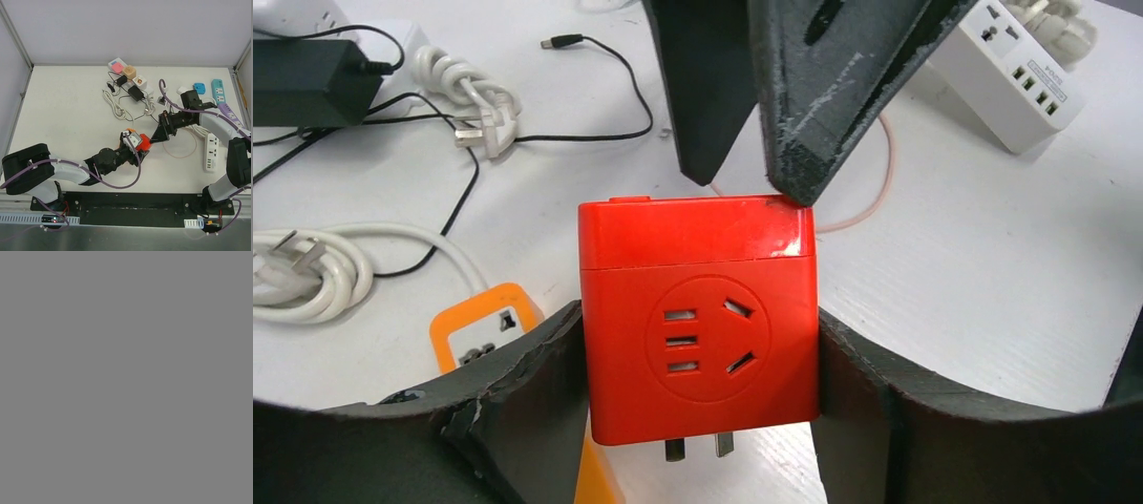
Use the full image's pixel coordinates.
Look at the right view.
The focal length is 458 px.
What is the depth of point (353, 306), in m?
0.269
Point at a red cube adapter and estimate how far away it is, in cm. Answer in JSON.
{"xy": [698, 316], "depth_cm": 11.3}
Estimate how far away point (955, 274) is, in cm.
27.4
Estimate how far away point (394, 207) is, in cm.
30.2
